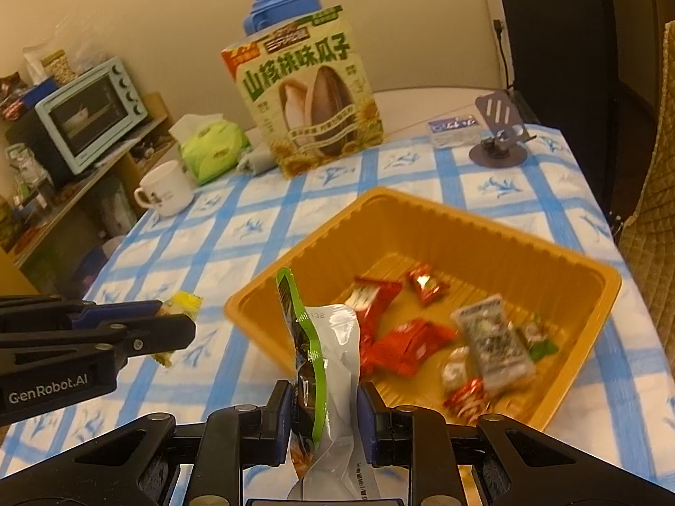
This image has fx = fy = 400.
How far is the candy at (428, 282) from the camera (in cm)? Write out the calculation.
Real span ≈ 3.8 cm
Endpoints: (417, 264), (437, 298)
Span in pixels = √((437 − 417)² + (298 − 264)²) = 39 px
Distance = focal length × real span / span in pixels = 400 × 3.8 / 39 = 39.0 cm
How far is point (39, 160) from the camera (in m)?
1.019
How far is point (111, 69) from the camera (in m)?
1.134
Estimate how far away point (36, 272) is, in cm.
115.3
